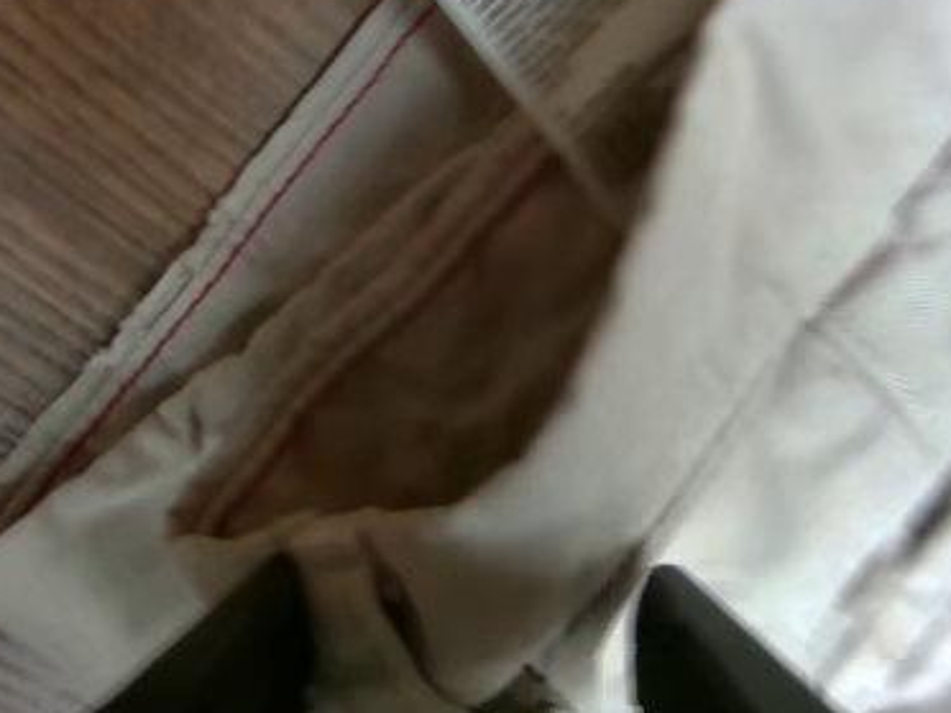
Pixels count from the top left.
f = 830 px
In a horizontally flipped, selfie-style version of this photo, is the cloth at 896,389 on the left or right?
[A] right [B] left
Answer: B
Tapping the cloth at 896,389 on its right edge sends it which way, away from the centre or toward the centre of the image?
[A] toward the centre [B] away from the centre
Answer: A
